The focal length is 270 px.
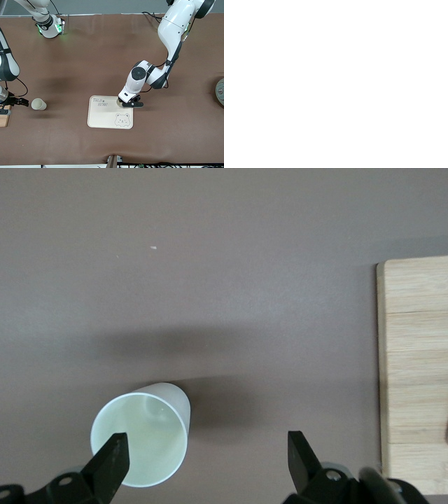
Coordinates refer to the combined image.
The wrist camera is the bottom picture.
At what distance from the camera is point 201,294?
0.281 metres

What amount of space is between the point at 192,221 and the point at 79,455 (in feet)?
0.921

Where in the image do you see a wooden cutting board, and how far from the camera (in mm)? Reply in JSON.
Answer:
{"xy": [412, 371], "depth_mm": 266}

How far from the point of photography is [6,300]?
0.944 feet

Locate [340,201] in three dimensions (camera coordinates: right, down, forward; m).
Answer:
(0.116, -0.137, 0.272)

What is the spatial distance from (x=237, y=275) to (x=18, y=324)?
240mm

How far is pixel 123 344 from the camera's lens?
0.940ft

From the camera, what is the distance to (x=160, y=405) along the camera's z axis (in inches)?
11.33

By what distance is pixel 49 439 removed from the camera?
0.295 meters

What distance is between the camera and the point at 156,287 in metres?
0.282

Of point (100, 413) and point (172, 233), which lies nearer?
point (100, 413)

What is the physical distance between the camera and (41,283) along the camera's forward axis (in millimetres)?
286

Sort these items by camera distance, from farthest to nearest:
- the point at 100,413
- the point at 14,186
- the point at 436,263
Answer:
the point at 14,186 > the point at 436,263 > the point at 100,413

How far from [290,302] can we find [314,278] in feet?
0.115

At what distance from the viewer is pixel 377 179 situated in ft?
0.884

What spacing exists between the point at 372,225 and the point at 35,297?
0.358m

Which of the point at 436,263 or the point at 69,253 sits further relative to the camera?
the point at 69,253

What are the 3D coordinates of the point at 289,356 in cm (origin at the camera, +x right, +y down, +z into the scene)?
(6.6, 2.0, 28.1)
